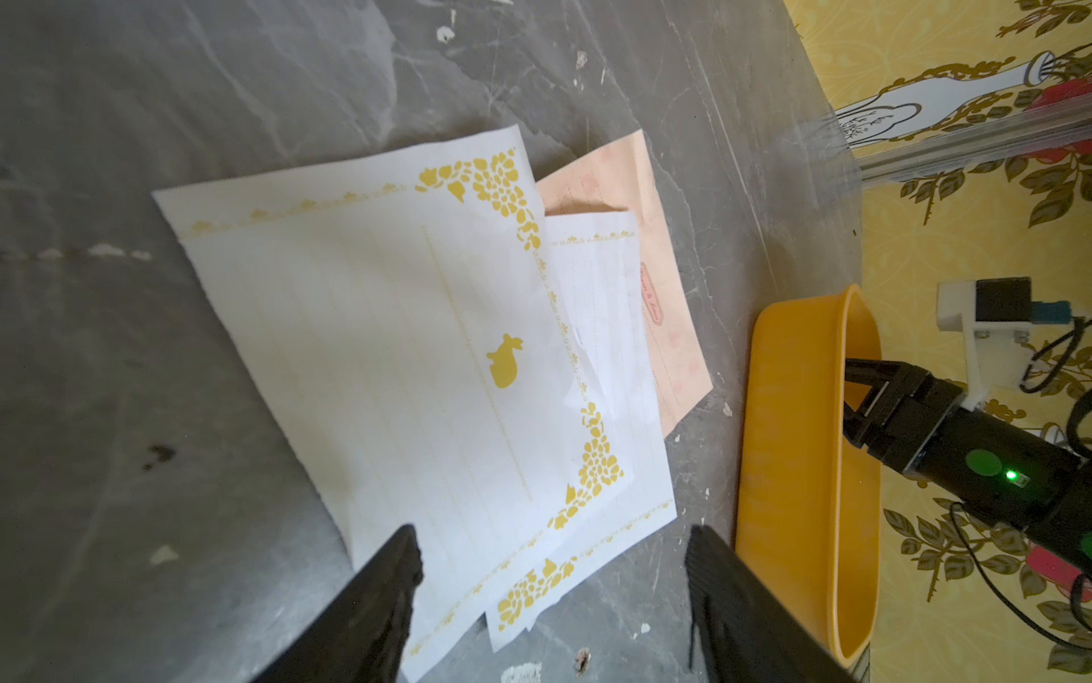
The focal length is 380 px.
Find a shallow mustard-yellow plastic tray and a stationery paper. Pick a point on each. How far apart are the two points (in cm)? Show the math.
Shallow mustard-yellow plastic tray: pixel (809, 482), depth ≈ 23.9 cm
Stationery paper: pixel (377, 274), depth ≈ 11.6 cm
Offset across the image ≈ 24.0 cm
Depth offset = 23.9 − 11.6 = 12.3 cm
Total distance = √(offset across the image² + depth offset²) = √(24.0² + 12.3²) = 27.0 cm
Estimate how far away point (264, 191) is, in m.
0.098
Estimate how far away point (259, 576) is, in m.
0.096
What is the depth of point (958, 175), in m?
0.615
